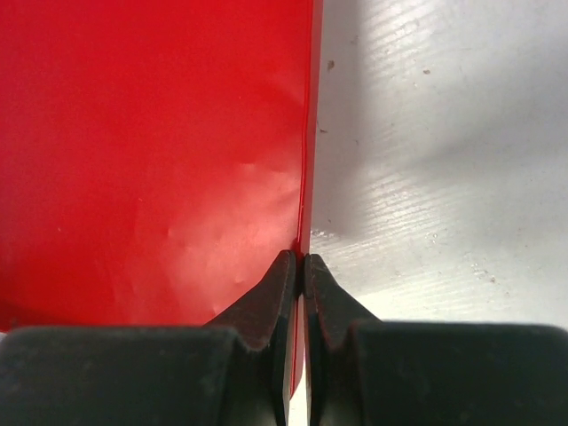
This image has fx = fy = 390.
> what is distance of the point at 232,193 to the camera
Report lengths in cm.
Estimated at 17.5 cm.
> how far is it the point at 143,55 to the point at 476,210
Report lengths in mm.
Approximately 167 mm.
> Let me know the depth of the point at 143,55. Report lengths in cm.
17.2 cm from the camera.
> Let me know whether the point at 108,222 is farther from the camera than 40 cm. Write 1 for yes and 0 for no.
0
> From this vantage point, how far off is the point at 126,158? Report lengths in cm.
Its depth is about 18.6 cm.
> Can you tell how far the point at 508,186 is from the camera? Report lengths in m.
Its depth is about 0.166 m.
